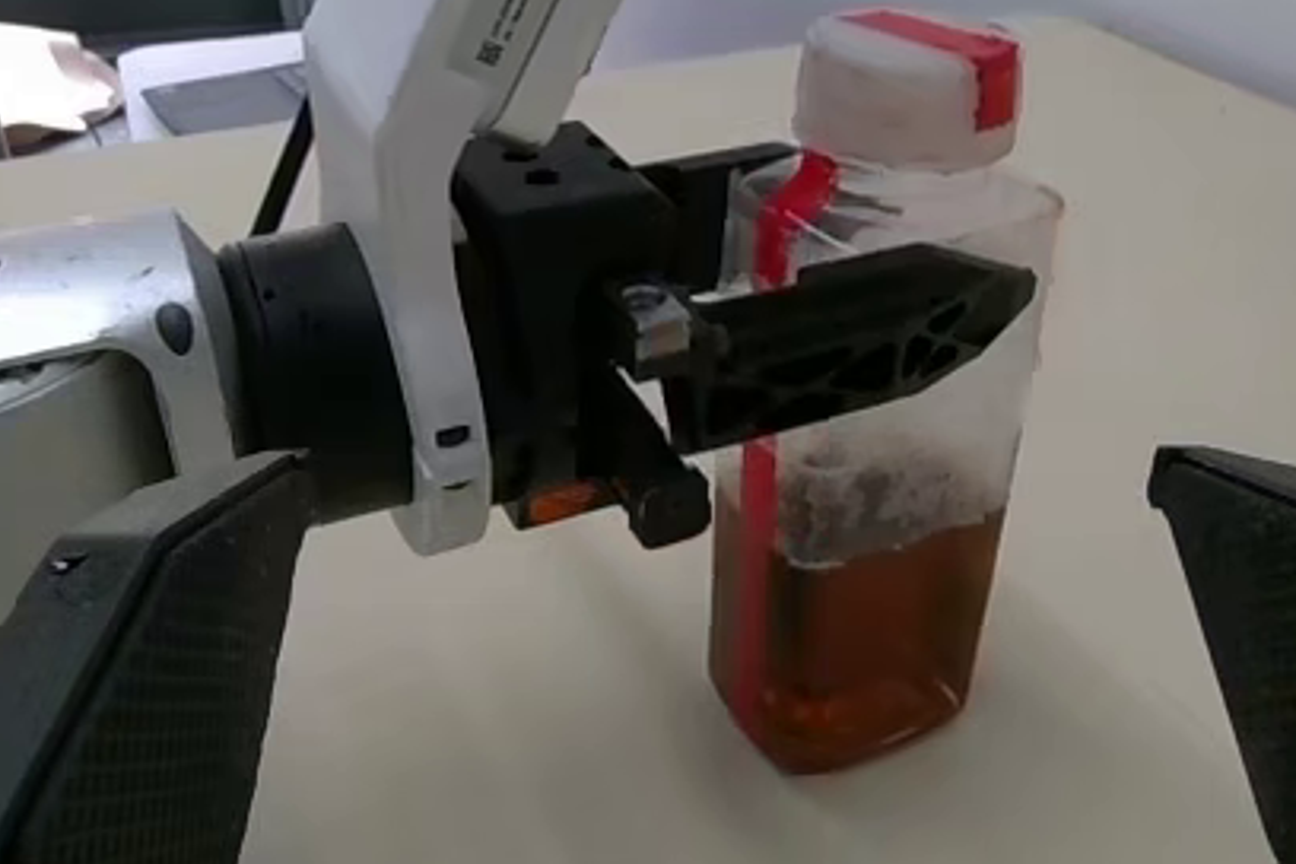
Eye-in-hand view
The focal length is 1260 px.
Question: What gripper opening do I need for the cap near (897, 87)? Give it in cm. Roughly is fine. Format: JSON
Answer: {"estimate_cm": 4}

Question: What depth does the camera see the bottle near (862, 522) at? Give it in cm. Roughly is fine. Format: JSON
Answer: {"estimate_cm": 24}

Question: How far back from the lens is the cap near (897, 87)? Give it in cm. Roughly is fine. Format: JSON
Answer: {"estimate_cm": 20}

